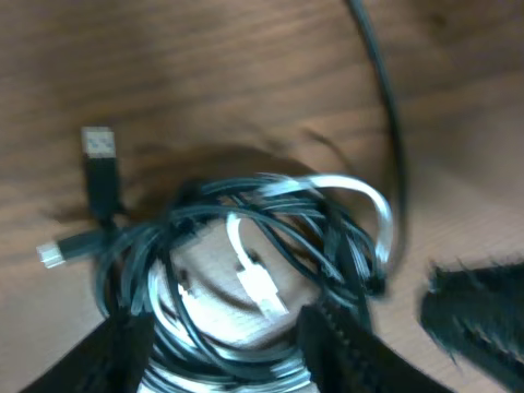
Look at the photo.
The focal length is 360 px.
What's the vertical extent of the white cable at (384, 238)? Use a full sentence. The white cable at (384, 238) stands 16 millimetres high.
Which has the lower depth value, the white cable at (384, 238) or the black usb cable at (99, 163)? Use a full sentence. Between the white cable at (384, 238) and the black usb cable at (99, 163), the one more in the foreground is the black usb cable.
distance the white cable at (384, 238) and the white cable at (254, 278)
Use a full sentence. distance from the white cable at (384, 238) to the white cable at (254, 278) is roughly 80 millimetres
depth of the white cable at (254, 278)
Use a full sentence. The estimated depth of the white cable at (254, 278) from the camera is 188 millimetres.
